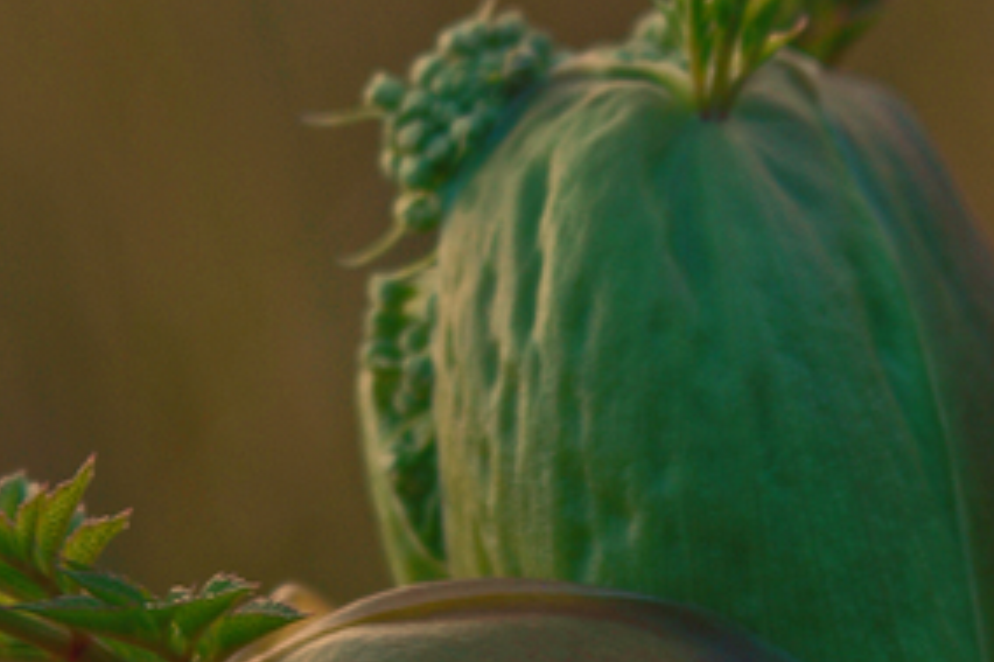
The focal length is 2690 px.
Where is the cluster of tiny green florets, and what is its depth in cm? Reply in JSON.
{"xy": [407, 394], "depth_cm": 12.5}
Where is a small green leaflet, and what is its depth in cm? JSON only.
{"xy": [12, 593], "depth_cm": 10.6}
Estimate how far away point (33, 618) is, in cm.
10.6
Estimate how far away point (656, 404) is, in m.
0.111
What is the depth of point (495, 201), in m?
0.119
